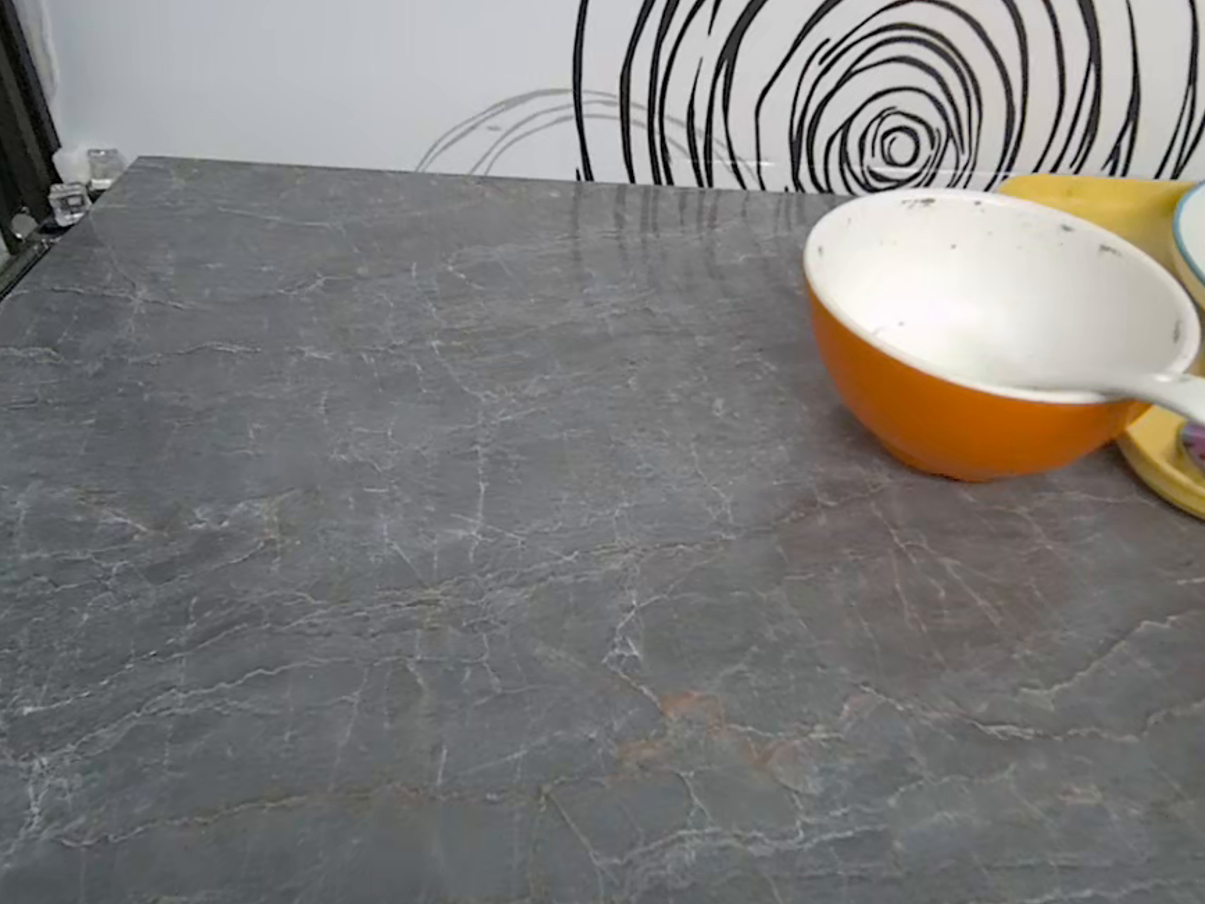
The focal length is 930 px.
<question>How broad is the orange bowl near (964,288)?</question>
<answer>~4.6 inches.</answer>
